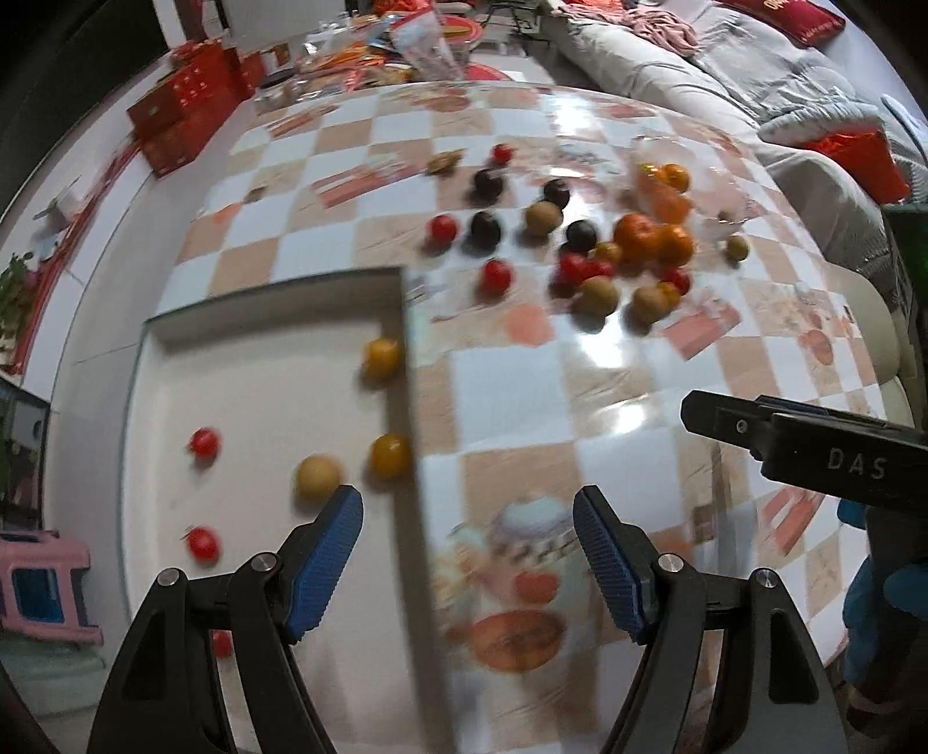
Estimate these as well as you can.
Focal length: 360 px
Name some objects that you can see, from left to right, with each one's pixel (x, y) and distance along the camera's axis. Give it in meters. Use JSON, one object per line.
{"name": "red cherry tomato", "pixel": [203, 543], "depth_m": 0.149}
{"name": "red cherry tomato", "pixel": [205, 443], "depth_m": 0.170}
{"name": "red cherry tomato", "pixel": [223, 645], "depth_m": 0.141}
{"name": "brown round fruit", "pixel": [318, 477], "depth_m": 0.160}
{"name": "brown round fruit", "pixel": [383, 355], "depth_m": 0.190}
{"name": "brown round fruit", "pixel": [390, 459], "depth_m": 0.176}
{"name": "red cherry tomato", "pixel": [443, 229], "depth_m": 0.229}
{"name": "red cherry tomato", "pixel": [497, 275], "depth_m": 0.216}
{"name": "red cherry tomato", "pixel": [502, 153], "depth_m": 0.268}
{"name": "brown round fruit", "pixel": [542, 218], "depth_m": 0.231}
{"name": "red cherry tomato", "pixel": [572, 269], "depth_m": 0.219}
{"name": "red cherry tomato", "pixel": [595, 267], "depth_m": 0.221}
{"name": "brown round fruit", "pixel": [598, 297], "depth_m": 0.209}
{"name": "brown round fruit", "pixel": [637, 235], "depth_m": 0.219}
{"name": "brown round fruit", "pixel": [649, 304], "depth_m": 0.211}
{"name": "red cherry tomato", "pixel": [678, 278], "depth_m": 0.221}
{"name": "brown round fruit", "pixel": [737, 248], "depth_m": 0.239}

